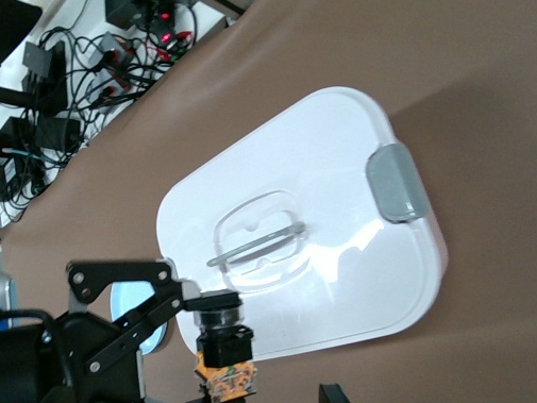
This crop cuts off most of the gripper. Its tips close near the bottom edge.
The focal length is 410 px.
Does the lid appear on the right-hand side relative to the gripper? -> Yes
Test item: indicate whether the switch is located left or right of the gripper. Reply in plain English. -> To center on the switch, the arm must translate right.
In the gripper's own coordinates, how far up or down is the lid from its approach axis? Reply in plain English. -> In the tool frame, the up-or-down offset from the tool line to the lid is 4.2 centimeters up.
